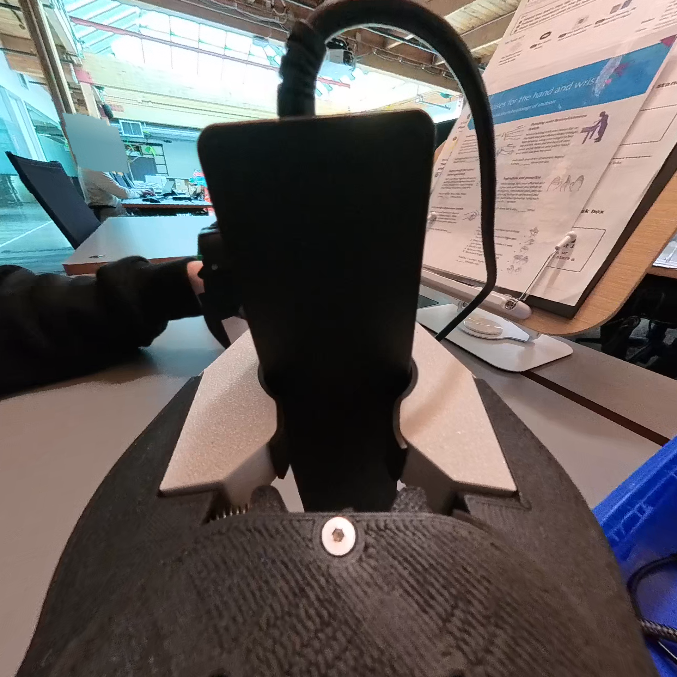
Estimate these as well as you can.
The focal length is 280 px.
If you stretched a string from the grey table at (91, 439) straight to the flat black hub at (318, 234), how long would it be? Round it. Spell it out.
thirty-one centimetres

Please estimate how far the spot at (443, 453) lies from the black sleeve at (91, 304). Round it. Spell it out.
forty centimetres

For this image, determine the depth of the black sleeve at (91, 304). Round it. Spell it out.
thirty-two centimetres

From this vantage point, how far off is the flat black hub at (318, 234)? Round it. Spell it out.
six centimetres

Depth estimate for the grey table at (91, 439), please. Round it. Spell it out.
twenty-six centimetres

